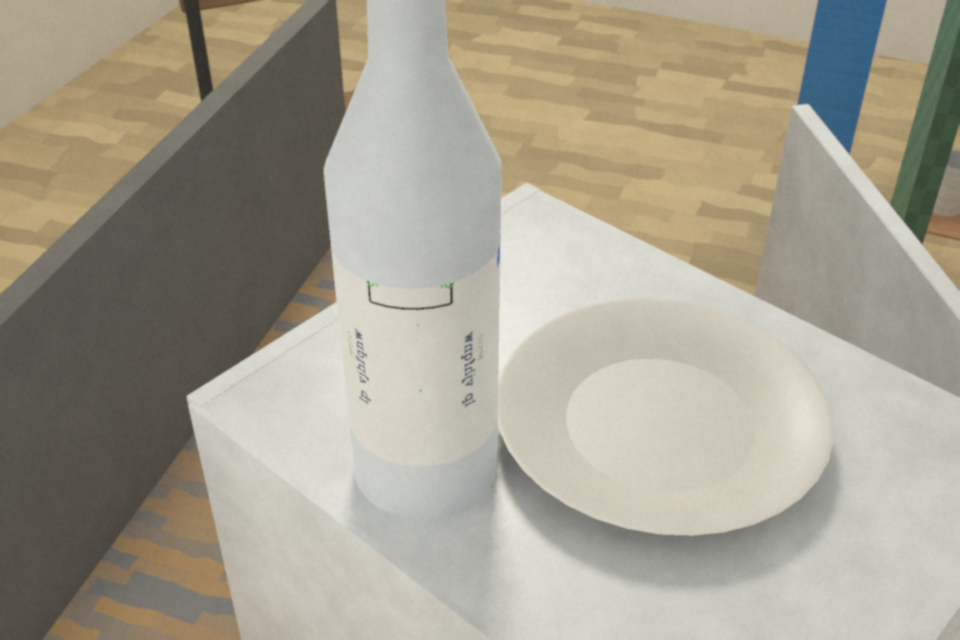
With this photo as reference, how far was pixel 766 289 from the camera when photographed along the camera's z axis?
1.00m

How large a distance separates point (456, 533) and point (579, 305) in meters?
0.19

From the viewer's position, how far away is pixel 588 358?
0.67 m

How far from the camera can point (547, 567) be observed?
56.4 cm

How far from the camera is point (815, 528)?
583mm

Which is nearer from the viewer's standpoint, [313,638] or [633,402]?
[633,402]

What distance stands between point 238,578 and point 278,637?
4.6cm

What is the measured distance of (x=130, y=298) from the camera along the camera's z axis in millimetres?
888

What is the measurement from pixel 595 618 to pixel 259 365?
0.25 m

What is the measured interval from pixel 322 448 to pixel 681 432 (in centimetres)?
19.4

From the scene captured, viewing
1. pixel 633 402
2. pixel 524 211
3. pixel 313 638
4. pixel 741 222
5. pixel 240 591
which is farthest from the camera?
pixel 741 222

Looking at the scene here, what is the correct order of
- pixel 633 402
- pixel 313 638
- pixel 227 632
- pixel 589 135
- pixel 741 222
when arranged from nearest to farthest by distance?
pixel 633 402, pixel 313 638, pixel 227 632, pixel 741 222, pixel 589 135

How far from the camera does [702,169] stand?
3017 millimetres

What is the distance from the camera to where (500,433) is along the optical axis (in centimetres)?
63.4

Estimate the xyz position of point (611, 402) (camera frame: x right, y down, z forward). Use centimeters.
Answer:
(7.3, 4.6, 64.6)

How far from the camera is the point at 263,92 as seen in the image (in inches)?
40.38

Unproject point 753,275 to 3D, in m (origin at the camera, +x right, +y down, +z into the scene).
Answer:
(0.631, -0.103, 2.675)

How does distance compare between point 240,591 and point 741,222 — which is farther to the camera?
point 741,222

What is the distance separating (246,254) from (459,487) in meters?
0.54

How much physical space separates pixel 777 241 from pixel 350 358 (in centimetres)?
53.3

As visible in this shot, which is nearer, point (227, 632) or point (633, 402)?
point (633, 402)

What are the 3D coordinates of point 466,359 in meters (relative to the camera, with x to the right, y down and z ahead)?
(-0.006, 0.018, 0.526)

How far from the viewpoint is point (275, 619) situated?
725mm
